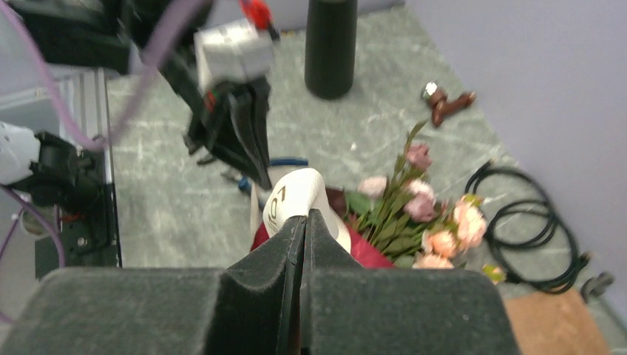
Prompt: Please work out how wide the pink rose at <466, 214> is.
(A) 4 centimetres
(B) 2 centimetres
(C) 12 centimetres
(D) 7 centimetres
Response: (A)

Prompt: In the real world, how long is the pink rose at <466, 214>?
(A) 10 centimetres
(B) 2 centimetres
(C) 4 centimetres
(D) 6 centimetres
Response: (D)

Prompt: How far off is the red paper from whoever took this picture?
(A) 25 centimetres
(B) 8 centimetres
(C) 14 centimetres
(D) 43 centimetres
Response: (D)

